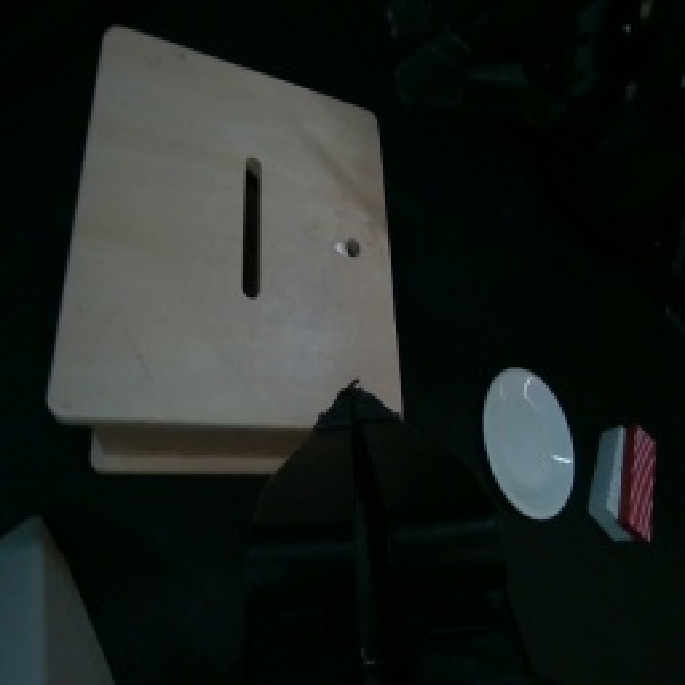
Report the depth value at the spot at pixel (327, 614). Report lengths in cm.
Around 7.0 centimeters.
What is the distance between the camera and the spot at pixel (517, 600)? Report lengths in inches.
About 2.9 inches from the camera.
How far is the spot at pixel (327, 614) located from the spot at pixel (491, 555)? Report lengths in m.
Roughly 0.029 meters in a straight line.
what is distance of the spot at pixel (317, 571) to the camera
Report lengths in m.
That's 0.070 meters.
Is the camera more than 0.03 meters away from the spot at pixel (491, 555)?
Yes
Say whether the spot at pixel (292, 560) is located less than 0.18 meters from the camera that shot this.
Yes
